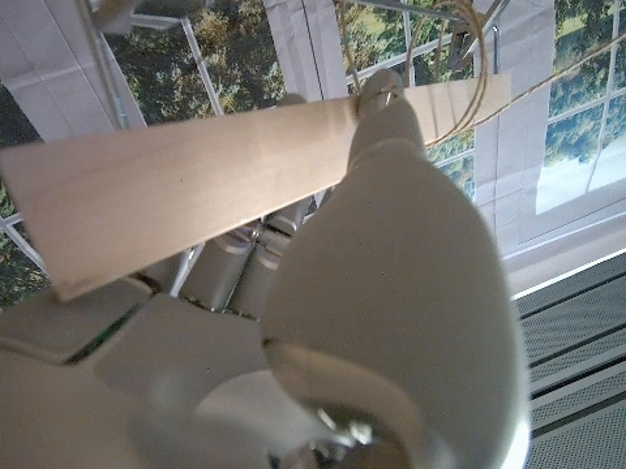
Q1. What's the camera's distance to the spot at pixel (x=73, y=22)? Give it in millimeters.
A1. 373

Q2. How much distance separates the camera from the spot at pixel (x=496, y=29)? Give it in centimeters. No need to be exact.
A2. 55

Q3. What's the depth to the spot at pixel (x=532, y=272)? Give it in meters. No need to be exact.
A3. 0.81

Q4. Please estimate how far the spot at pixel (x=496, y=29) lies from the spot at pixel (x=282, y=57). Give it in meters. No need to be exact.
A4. 0.38

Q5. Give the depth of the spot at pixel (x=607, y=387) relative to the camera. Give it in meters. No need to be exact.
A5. 1.26

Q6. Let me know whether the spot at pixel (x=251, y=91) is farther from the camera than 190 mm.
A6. yes

